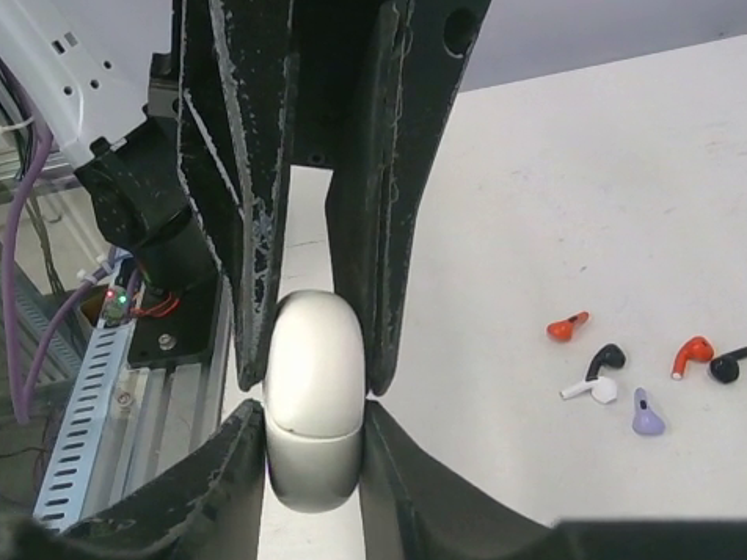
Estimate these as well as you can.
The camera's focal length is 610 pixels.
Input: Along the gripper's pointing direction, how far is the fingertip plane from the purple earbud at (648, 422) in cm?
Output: 10.5 cm
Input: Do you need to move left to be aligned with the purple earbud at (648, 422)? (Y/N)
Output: N
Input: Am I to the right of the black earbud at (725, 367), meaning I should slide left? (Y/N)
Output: N
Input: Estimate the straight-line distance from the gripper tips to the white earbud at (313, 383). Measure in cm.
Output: 3.1 cm
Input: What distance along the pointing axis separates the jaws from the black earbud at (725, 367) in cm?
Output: 13.6 cm
